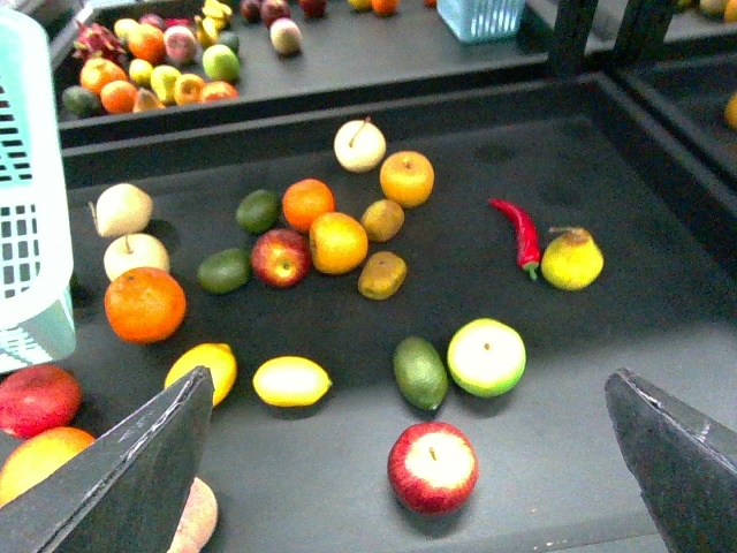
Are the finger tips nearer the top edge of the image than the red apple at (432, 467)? Yes.
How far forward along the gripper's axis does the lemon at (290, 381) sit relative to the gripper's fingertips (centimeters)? That'd be 29.6 cm.
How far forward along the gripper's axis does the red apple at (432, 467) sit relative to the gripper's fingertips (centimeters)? That'd be 19.0 cm.
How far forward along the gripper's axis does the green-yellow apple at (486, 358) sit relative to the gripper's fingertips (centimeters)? That'd be 30.9 cm.
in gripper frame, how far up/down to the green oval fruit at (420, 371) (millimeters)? The up/down offset of the green oval fruit at (420, 371) from the tool axis, in gripper coordinates, is 259 mm down.
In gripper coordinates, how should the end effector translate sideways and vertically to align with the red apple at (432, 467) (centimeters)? In the gripper's frame, pointing the fingers straight at the red apple at (432, 467) calls for a shift of 4.7 cm to the right and 27.1 cm down.
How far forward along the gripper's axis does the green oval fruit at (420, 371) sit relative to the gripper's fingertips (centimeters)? That'd be 30.1 cm.
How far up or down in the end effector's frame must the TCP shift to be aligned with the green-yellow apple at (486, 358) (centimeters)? The up/down offset of the green-yellow apple at (486, 358) from the tool axis, in gripper coordinates, is 24.8 cm down.
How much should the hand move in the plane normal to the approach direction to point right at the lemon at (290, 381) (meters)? Aligning the claw with the lemon at (290, 381) in gripper coordinates takes 0.093 m to the left and 0.269 m down.
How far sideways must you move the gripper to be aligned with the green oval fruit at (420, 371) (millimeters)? Close to 46 mm to the right.
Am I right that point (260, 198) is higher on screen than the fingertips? Yes.
